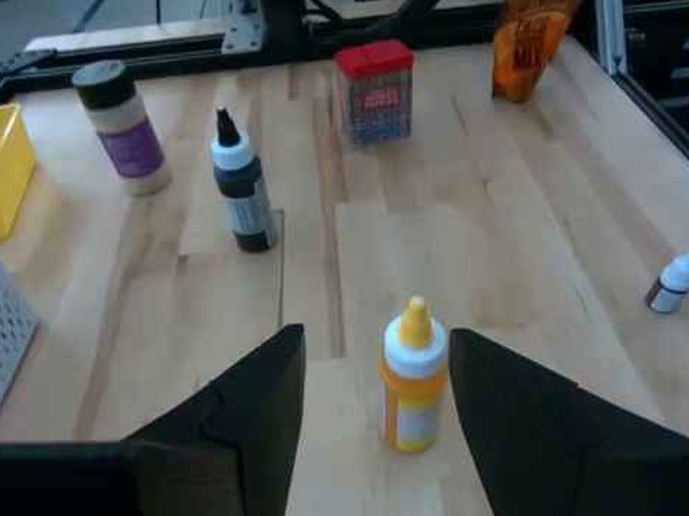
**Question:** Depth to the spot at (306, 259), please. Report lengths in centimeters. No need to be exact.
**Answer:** It's roughly 37 centimeters from the lens.

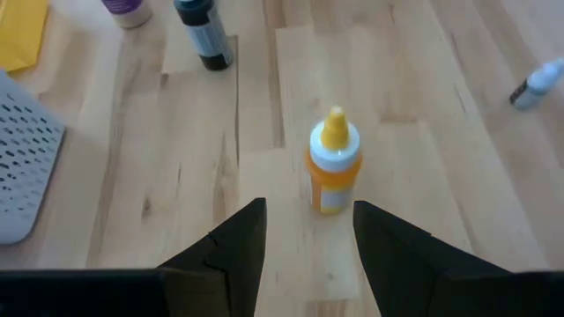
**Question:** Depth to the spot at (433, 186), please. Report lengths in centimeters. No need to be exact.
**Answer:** It's roughly 23 centimeters from the lens.

